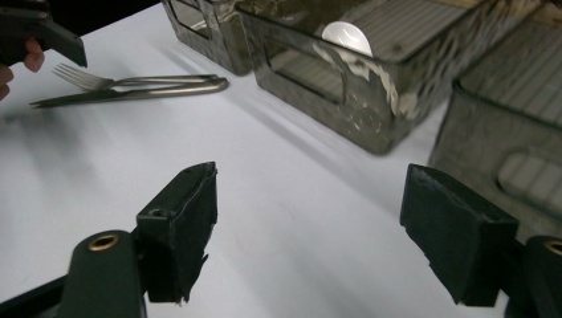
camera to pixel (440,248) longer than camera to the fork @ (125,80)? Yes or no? No
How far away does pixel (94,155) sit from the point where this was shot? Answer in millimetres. Its depth is about 261 millimetres.
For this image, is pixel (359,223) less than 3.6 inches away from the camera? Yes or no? No
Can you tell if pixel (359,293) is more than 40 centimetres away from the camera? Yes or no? No
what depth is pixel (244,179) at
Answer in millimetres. It's roughly 213 millimetres from the lens.
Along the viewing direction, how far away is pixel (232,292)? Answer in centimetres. Estimated at 16.3 centimetres.
